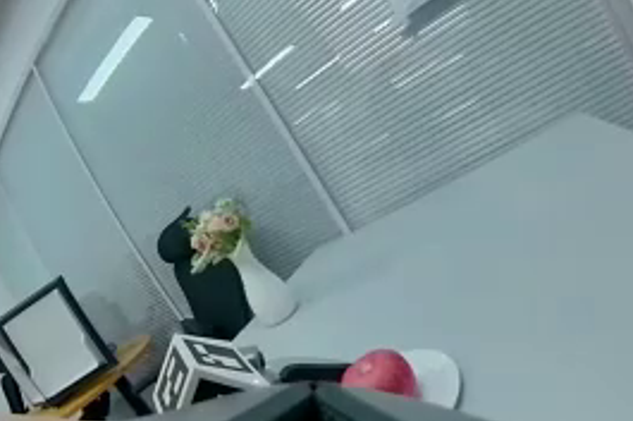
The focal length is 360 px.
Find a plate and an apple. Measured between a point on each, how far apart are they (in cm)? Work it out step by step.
Plate: pixel (435, 371), depth ~ 37.0 cm
Apple: pixel (378, 371), depth ~ 32.9 cm
Difference in the image plane ~ 7.4 cm
Depth difference = 37.0 - 32.9 = 4.1 cm
Distance = sqrt(difference in the image plane**2 + depth difference**2) = sqrt(7.4**2 + 4.1**2) = 8.5 cm
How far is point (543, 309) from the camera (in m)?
0.362
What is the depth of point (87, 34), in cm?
148.2
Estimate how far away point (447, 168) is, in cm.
112.7
